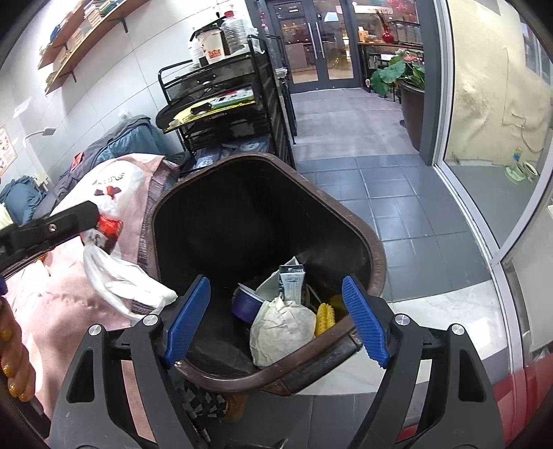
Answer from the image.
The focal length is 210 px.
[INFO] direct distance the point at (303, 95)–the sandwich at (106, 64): No sandwich visible
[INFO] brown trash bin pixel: (374, 256)
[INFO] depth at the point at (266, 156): 30.8 cm
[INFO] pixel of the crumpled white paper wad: (283, 330)
